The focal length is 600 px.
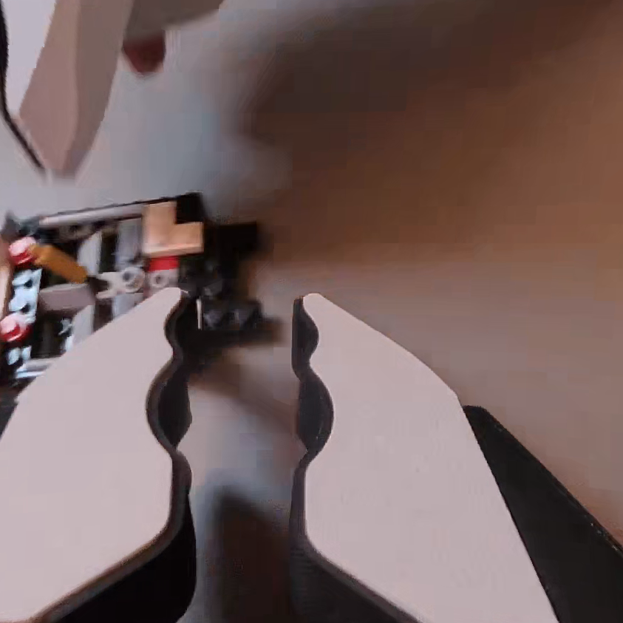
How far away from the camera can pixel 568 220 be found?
0.538ft

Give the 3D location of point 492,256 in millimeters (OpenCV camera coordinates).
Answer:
(46, -14, 162)

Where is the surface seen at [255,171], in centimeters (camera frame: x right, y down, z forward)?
(-1.8, -4.2, 18.4)

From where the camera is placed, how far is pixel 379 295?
0.531 ft

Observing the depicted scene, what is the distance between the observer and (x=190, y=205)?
163 millimetres

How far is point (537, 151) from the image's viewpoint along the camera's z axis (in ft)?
0.570

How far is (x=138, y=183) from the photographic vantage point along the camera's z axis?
7.40 inches

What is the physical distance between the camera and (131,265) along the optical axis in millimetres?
160

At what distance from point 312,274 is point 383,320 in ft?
0.078

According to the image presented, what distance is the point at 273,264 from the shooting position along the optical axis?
0.170m

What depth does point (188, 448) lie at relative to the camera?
0.150 metres

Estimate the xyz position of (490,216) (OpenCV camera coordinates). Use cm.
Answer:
(4.7, -2.5, 16.7)

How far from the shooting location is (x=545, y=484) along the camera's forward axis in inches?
3.26
